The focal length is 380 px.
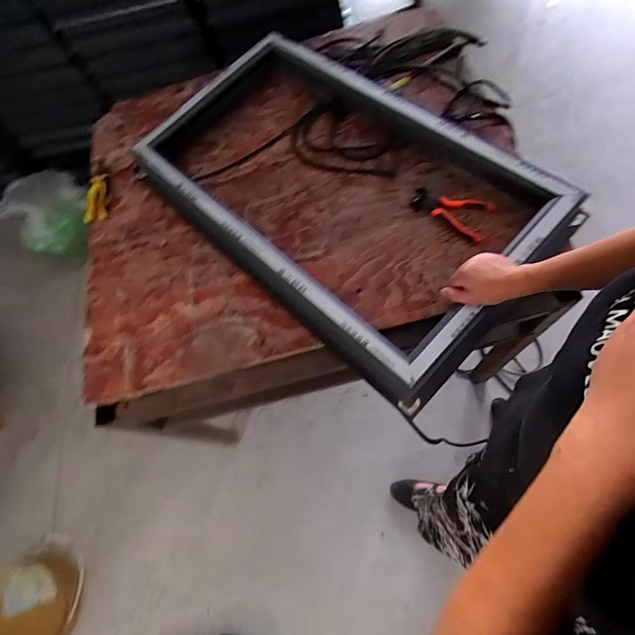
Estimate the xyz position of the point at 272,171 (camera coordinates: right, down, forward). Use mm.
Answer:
(-112, -365, 945)

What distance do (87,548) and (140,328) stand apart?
99.7 cm

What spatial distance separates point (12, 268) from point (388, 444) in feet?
6.013

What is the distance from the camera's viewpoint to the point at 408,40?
103.9 cm

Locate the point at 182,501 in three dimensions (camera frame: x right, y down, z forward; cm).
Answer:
(-47.8, 65.4, 134.4)

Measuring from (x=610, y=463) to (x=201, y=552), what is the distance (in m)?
1.434

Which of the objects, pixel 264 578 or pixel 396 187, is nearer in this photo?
pixel 396 187

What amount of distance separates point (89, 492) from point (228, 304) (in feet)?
3.431

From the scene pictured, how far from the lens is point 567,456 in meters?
0.222

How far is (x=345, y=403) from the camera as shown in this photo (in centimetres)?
144.3

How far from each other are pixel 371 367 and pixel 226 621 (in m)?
1.104

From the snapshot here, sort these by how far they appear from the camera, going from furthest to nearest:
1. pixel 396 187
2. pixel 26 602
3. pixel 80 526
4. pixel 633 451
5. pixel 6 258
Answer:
pixel 6 258
pixel 80 526
pixel 26 602
pixel 396 187
pixel 633 451

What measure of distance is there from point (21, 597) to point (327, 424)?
107.0 centimetres

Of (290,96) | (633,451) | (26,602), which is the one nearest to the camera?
(633,451)

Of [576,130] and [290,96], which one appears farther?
[576,130]

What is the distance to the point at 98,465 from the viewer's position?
1.356 m

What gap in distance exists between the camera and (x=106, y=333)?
821 mm

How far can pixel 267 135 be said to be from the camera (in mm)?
987

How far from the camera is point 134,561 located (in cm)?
128.2

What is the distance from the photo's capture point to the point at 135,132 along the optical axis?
1092 millimetres

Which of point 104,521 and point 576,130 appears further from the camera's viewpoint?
point 576,130

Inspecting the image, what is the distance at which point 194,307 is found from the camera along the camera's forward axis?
824mm

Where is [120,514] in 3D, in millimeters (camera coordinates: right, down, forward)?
(-688, 690, 1323)
